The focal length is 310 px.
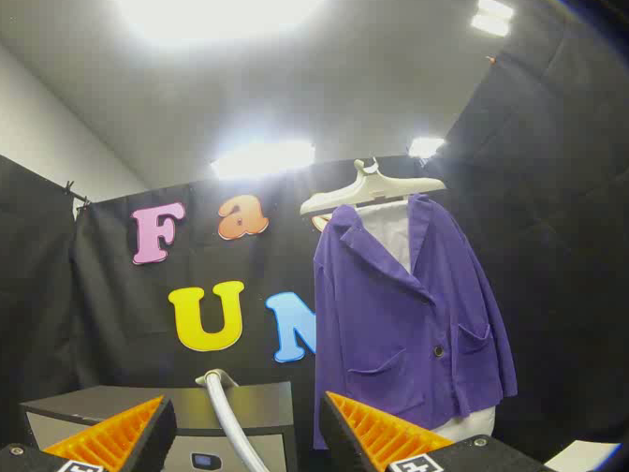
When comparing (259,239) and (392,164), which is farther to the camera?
(392,164)

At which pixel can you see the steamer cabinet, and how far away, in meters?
(197, 443), 0.288 meters

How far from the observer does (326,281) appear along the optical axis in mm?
633

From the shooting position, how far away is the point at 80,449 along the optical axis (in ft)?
0.19

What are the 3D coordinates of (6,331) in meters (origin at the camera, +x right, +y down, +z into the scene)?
(-1.024, 0.348, 0.588)

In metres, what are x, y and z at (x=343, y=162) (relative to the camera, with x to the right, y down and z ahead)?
(0.156, -0.422, 1.506)

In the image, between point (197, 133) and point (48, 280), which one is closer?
point (48, 280)

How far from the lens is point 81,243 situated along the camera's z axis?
1073 mm

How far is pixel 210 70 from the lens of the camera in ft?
5.85

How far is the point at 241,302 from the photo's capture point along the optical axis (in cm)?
112.6

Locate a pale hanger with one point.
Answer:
[370, 188]

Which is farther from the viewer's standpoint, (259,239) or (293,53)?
(293,53)

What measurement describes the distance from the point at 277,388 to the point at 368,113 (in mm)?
2809

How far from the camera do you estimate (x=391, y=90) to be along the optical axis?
2403mm

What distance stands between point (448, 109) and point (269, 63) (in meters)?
1.91

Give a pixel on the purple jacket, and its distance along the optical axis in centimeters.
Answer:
[407,330], 57.1 centimeters

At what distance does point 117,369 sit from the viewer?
0.89m

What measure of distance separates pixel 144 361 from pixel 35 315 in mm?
490

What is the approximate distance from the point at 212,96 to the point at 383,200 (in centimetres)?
196.0

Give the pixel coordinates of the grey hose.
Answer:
[257, 463]

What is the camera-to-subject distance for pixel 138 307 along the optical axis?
3.373 feet
